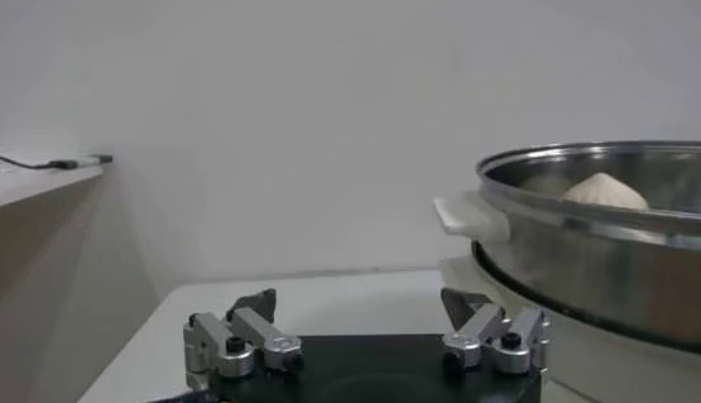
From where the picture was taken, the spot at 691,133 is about 64.3 centimetres away.
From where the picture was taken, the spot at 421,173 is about 65.7 centimetres away.
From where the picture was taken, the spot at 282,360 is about 16.1 centimetres away.
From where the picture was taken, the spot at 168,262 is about 68.9 centimetres away.
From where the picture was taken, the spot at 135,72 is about 61.3 centimetres away.
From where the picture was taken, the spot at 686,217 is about 20.8 centimetres away.
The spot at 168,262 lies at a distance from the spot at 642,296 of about 65.7 centimetres.
